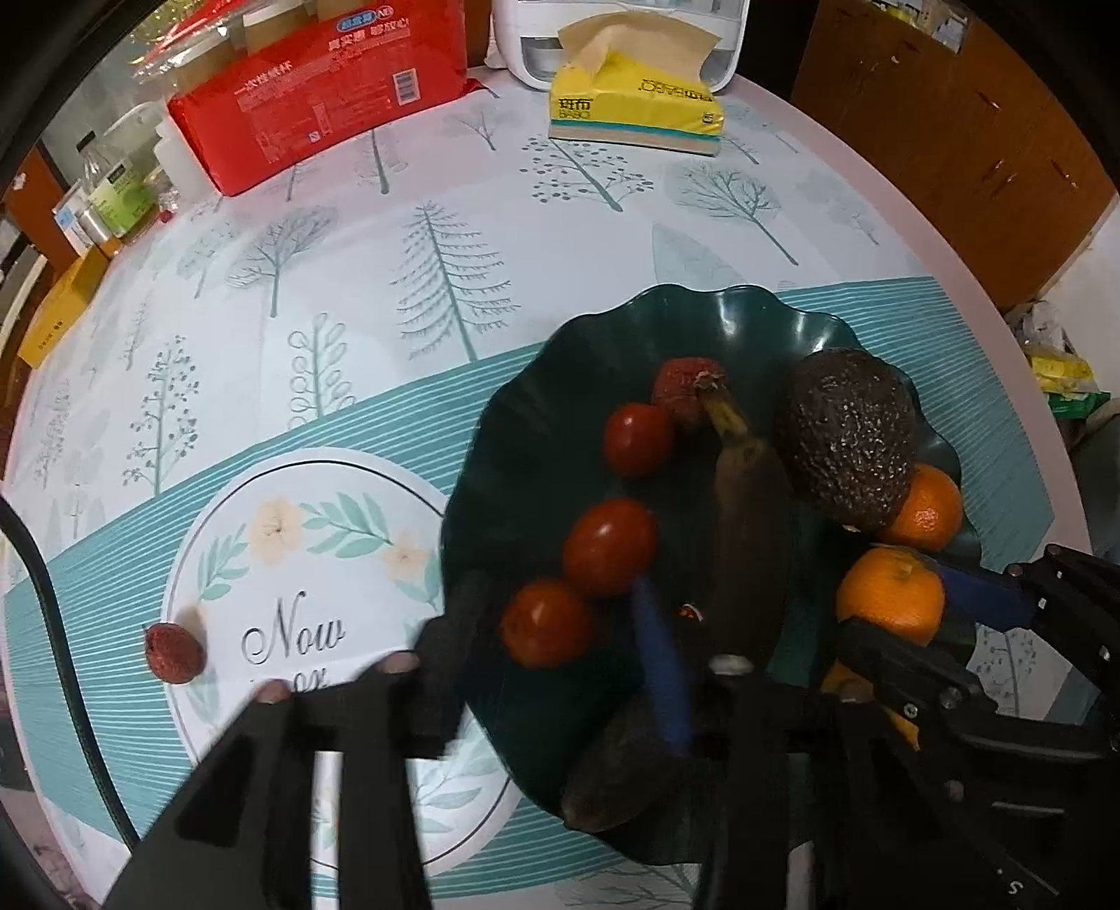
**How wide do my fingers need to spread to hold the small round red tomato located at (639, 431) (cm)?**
2.5 centimeters

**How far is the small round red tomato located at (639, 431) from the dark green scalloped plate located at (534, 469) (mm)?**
40 millimeters

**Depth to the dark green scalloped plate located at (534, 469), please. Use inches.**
6.1 inches

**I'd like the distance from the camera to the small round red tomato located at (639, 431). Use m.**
0.149 meters

